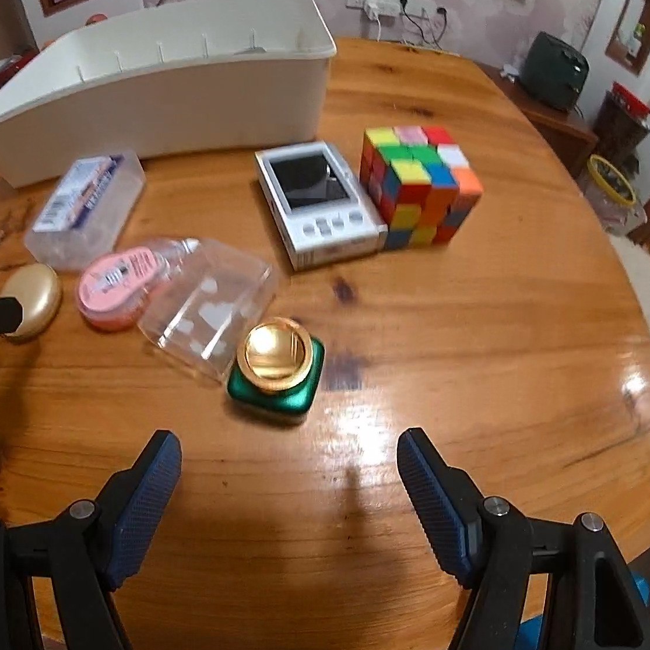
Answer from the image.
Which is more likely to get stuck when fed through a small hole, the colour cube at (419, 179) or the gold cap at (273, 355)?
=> The colour cube.
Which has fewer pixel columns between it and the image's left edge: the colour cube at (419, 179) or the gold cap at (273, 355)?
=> The gold cap.
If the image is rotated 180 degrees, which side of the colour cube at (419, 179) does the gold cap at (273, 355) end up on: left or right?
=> Right.
